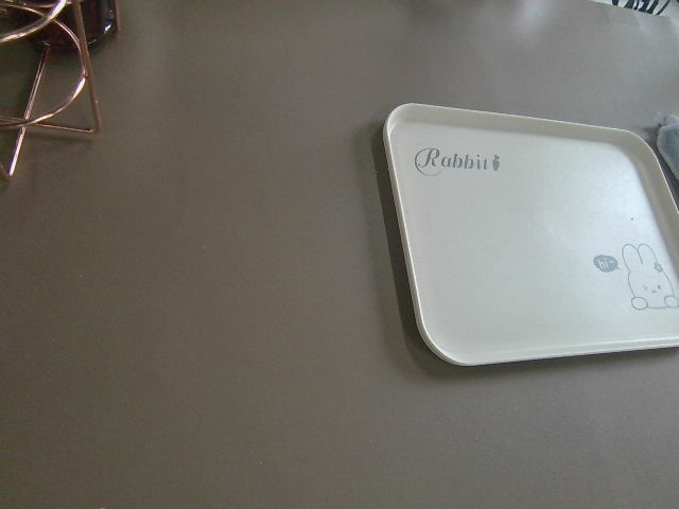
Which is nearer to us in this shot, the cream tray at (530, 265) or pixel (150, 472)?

pixel (150, 472)

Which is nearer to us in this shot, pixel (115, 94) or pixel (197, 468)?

pixel (197, 468)

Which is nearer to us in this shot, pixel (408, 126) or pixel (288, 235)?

pixel (288, 235)

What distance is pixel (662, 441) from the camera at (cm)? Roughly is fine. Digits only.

39

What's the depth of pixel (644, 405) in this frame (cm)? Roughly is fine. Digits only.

40

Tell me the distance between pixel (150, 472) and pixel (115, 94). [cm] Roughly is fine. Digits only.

25

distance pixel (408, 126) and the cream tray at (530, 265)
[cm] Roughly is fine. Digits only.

16

